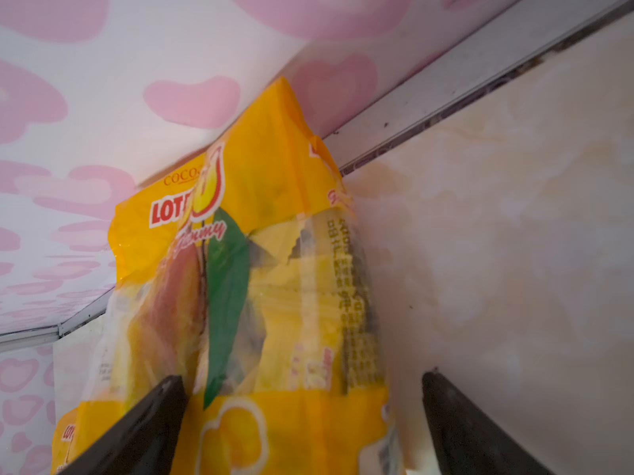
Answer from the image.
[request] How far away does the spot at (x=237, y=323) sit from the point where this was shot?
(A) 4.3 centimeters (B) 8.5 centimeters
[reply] (B) 8.5 centimeters
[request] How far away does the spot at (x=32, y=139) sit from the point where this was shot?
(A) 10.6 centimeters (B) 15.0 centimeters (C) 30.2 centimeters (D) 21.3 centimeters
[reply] (A) 10.6 centimeters
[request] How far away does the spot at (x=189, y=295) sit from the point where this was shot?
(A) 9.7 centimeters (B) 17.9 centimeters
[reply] (A) 9.7 centimeters
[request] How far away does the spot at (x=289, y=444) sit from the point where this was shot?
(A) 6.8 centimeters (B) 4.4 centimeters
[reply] (A) 6.8 centimeters
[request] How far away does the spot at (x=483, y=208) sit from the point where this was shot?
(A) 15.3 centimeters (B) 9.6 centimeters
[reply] (B) 9.6 centimeters
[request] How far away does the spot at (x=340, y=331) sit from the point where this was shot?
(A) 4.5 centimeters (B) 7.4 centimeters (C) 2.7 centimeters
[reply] (B) 7.4 centimeters
